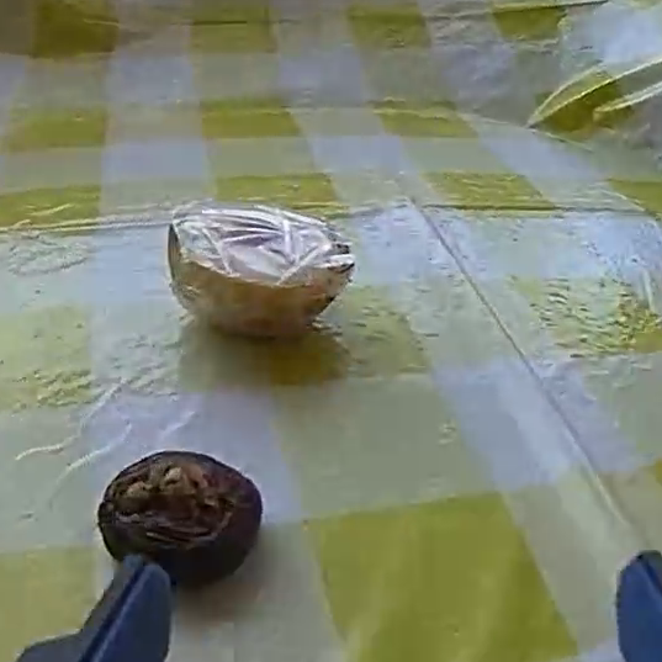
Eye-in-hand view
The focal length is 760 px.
Using the dark round fruit @ (x=181, y=517) as the anchor, which vertical direction in the image is the wrapped half fruit @ (x=261, y=276)? Answer up or down.
Up

Can you confirm whether the wrapped half fruit @ (x=261, y=276) is wider than 0.1 metres?
No

Should the dark round fruit @ (x=181, y=517) go left or right if it is to be horizontally centred in this photo?
Right

